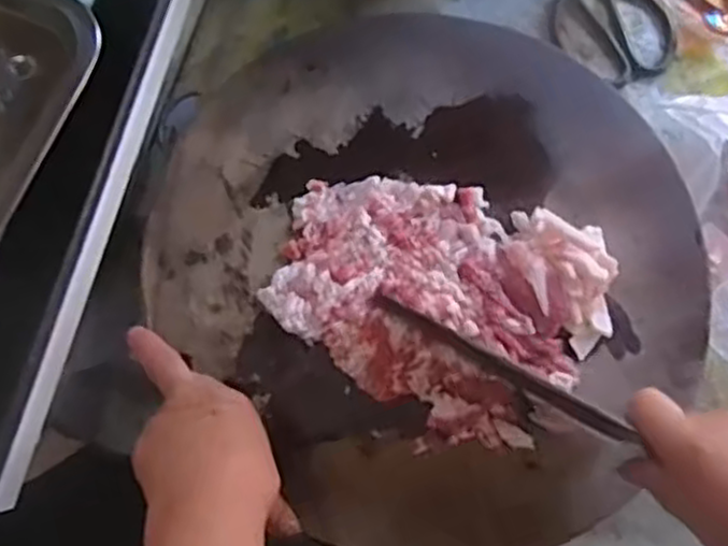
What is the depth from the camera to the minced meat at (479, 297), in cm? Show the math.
Edge pixels: (255, 297), (606, 297)
Real size across the line of sight ≈ 23.1 cm
Size in pixels = 606 - 255 = 351 px
Focal length ≈ 780 px
Depth = focal length * real size / size in pixels = 780 * 23.1 / 351 = 51.3 cm
